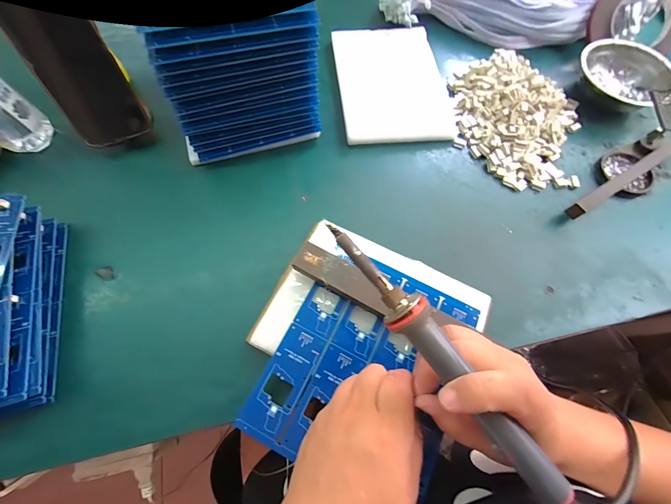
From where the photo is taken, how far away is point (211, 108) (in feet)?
1.035

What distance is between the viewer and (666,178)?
0.360 metres

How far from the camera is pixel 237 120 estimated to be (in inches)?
13.18

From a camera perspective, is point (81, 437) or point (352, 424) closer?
point (352, 424)

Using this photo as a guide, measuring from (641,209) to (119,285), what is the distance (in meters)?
0.615

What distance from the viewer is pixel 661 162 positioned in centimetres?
35.5

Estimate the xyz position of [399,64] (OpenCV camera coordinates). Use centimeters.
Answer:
(9.7, -28.1, 42.6)

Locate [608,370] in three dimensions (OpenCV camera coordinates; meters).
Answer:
(0.715, 0.312, 0.743)

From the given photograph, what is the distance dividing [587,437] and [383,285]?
186 mm

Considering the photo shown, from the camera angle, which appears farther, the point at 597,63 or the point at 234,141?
the point at 597,63

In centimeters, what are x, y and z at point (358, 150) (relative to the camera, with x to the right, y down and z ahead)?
(3.1, -13.6, 38.0)

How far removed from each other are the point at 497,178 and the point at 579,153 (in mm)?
130

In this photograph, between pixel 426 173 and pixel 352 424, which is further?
pixel 426 173

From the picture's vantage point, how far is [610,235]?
336mm

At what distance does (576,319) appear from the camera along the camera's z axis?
0.303m

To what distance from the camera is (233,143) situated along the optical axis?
0.353 meters

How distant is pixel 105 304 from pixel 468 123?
491 millimetres

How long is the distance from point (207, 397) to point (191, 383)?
2.2cm

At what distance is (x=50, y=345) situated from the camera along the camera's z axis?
0.269m

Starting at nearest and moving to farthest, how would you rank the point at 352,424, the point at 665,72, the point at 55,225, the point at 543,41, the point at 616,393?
the point at 352,424
the point at 55,225
the point at 665,72
the point at 543,41
the point at 616,393

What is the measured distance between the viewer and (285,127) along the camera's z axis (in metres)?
0.358

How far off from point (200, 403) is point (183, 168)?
28.1cm

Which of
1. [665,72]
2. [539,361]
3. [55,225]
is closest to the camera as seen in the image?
[55,225]
